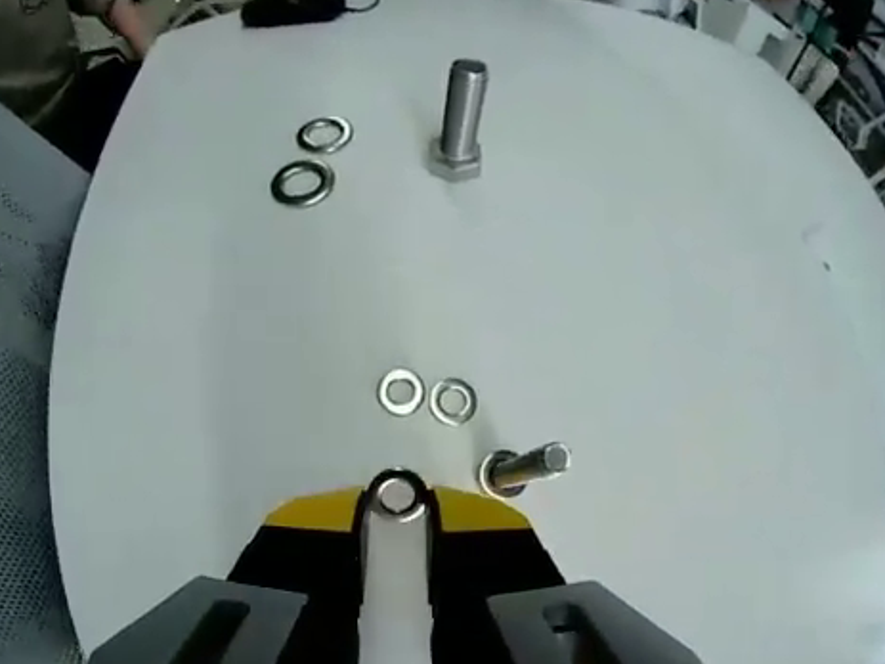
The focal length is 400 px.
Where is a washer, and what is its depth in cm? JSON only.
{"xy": [453, 383], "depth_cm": 16.4}
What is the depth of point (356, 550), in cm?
7.3
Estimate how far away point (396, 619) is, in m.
0.120
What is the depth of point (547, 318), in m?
0.177
